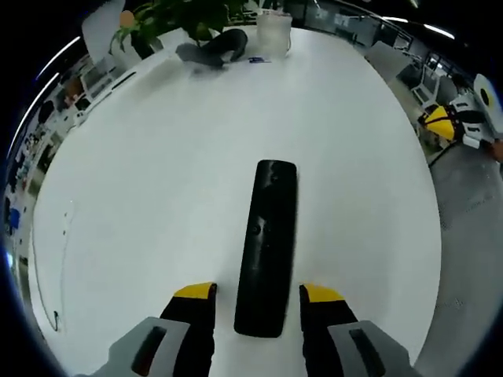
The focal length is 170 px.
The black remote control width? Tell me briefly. 3.9 cm wide.
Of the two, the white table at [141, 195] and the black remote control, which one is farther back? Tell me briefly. The white table is further.
